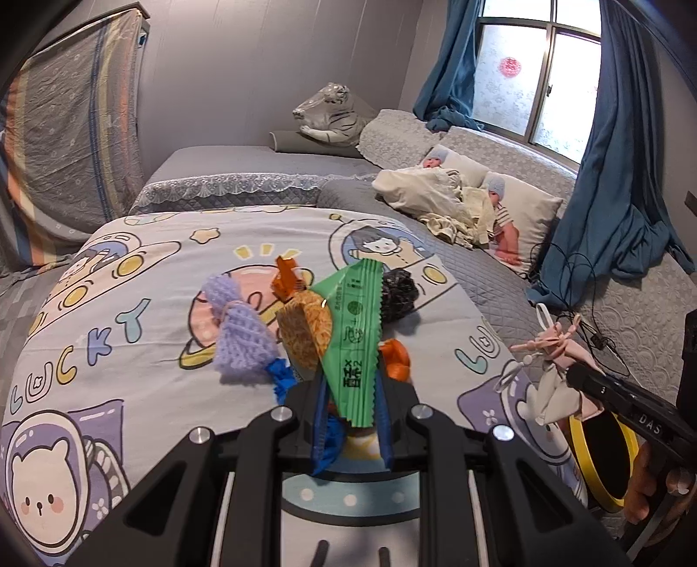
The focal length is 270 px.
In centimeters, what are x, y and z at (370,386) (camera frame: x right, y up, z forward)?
(0.8, -3.4, 9.9)

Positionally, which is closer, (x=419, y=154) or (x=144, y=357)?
(x=144, y=357)

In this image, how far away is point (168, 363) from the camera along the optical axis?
0.221 metres

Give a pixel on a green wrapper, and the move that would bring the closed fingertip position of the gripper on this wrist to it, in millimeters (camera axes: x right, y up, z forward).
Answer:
(355,341), offset (3, 17, -24)

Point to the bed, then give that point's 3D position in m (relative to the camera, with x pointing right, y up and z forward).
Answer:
(130, 279), at (-0.312, 0.024, 0.289)

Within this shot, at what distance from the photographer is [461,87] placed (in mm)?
1378

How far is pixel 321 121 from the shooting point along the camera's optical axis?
1.751 metres

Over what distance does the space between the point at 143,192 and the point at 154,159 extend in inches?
39.54

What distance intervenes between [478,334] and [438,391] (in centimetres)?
12.9

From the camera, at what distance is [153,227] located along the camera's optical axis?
399 millimetres

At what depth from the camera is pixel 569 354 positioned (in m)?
0.160

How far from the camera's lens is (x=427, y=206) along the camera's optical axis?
0.978 metres

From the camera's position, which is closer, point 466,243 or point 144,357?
point 144,357

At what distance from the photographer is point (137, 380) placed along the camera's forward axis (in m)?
0.193

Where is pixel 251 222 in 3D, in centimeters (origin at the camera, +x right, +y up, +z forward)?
(-18.1, 13.7, 46.1)

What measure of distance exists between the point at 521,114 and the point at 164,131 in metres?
2.587

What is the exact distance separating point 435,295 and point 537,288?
26.10 inches

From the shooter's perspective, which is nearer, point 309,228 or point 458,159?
point 309,228

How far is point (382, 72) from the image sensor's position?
1.770 m
